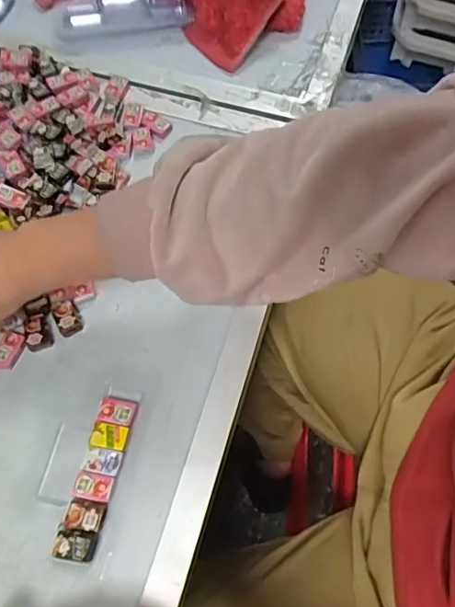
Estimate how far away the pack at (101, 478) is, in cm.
37.0
